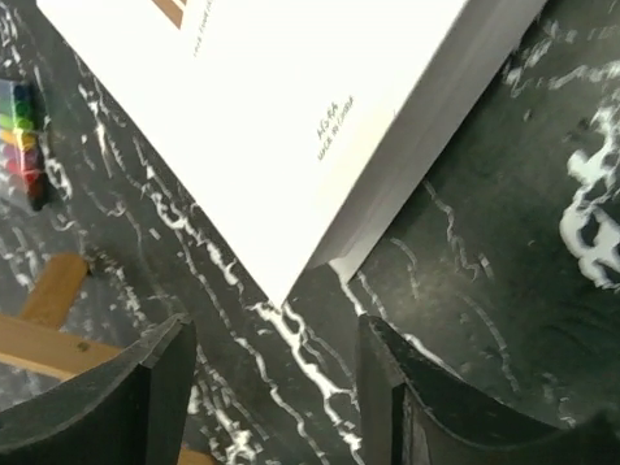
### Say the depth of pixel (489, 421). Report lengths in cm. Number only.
7.6

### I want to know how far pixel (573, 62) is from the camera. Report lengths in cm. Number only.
16.9

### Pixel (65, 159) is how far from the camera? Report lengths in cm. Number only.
41.9

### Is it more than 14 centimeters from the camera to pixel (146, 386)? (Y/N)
N.

